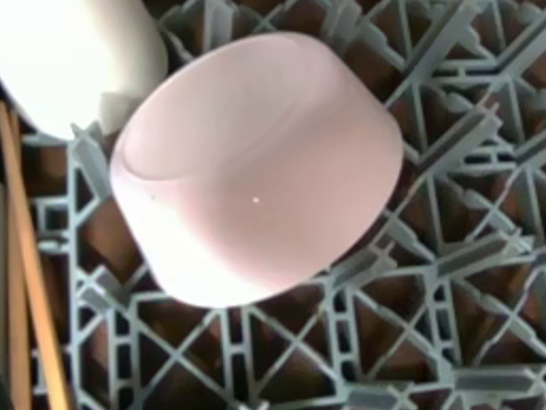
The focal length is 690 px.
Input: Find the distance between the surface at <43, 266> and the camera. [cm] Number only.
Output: 31.8
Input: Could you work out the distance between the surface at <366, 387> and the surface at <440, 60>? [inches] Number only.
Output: 6.7
